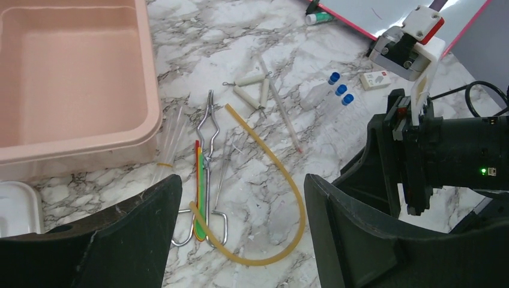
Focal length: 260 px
1. If this photo were printed mirror-reversed across a two-page spread, which page would the pink tub @ (81, 114) be on, right or left?
right
2. With the camera turning rightward, would whatever is at the centre of the current view leave the shot later or earlier than the pink tub @ (81, 114)?
later
